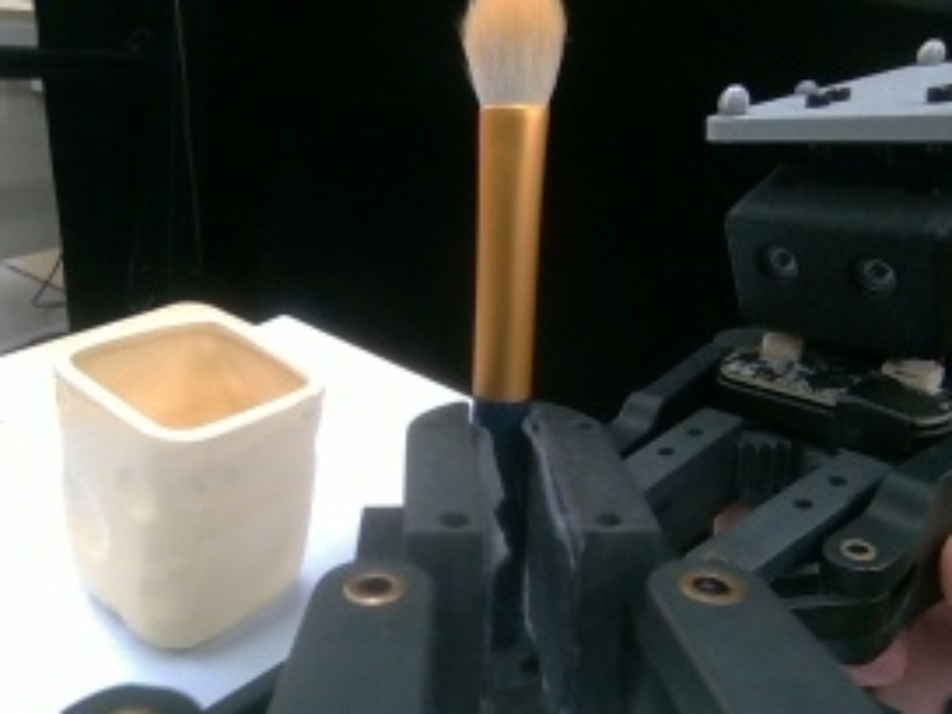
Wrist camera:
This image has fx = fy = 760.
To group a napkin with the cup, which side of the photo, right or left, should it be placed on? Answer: left
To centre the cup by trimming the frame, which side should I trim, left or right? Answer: right
